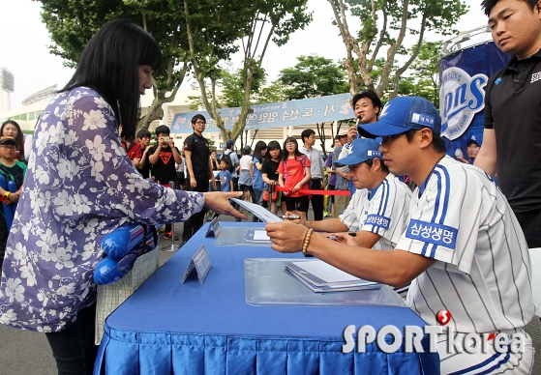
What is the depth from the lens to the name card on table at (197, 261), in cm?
142.2
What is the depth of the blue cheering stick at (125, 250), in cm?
114.5
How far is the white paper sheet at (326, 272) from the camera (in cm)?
149.6
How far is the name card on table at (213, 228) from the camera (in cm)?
227.7
